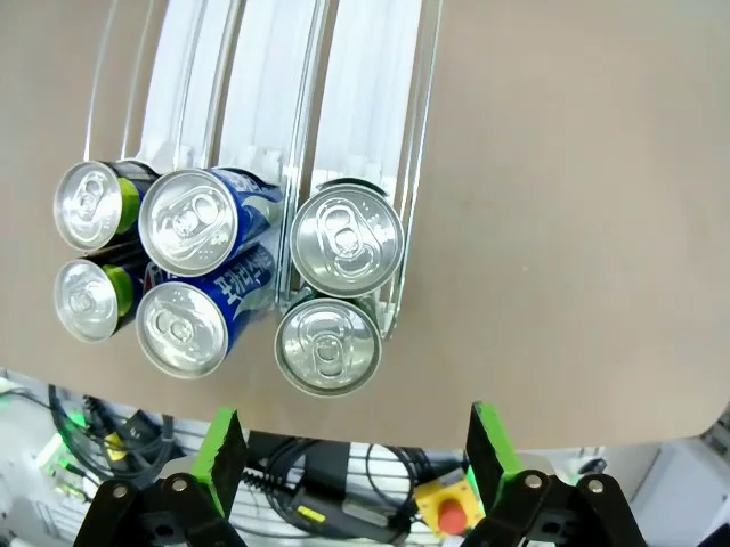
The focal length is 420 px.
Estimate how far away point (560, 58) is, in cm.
29.3
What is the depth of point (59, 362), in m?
0.348
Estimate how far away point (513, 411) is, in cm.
36.8
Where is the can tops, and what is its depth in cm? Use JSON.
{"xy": [345, 239], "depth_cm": 18.4}
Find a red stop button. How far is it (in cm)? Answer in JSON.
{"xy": [453, 516], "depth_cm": 45.3}
